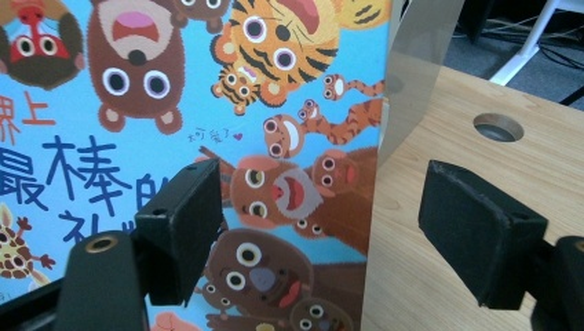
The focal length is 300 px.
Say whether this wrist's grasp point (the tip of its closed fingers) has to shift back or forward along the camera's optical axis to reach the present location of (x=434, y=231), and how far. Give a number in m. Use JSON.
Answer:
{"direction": "back", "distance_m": 0.020}

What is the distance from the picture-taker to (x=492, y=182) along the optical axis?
28.0cm

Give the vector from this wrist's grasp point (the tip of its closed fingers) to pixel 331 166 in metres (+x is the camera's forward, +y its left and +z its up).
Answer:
(0.009, -0.007, 0.006)

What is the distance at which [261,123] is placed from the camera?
0.396 feet

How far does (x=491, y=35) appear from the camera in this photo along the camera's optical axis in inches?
65.69

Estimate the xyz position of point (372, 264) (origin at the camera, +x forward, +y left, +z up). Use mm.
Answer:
(237, -64, -78)

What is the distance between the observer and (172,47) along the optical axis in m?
0.117

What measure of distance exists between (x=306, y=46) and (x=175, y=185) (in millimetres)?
69

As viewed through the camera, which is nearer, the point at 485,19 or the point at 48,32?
the point at 48,32

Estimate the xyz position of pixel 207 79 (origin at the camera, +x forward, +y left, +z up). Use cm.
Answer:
(11.9, 3.3, 3.4)

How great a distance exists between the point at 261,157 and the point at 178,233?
6.1 centimetres

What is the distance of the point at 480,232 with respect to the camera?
7.2cm

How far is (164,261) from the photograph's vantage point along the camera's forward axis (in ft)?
0.221

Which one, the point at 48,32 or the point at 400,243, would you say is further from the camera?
the point at 400,243

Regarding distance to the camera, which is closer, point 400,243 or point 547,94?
point 400,243

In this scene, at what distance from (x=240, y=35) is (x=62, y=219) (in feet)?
0.408

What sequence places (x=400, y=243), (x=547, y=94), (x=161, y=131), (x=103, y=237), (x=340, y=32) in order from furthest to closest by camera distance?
(x=547, y=94) > (x=400, y=243) > (x=161, y=131) > (x=340, y=32) > (x=103, y=237)

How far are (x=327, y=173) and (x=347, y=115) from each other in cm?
2.4

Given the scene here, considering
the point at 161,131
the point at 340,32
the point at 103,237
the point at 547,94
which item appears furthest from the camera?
the point at 547,94

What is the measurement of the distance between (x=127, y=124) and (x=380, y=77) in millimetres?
107

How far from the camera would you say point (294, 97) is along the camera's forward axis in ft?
0.381

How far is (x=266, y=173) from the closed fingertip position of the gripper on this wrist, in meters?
0.024

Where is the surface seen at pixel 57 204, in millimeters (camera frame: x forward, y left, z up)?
(146, 115, -19)

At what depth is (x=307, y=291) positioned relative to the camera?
137mm

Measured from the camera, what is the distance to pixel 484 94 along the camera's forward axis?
0.369 m

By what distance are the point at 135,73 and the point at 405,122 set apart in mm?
248

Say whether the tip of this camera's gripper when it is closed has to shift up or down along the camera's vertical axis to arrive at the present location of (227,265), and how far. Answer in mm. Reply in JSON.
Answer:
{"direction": "down", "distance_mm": 40}
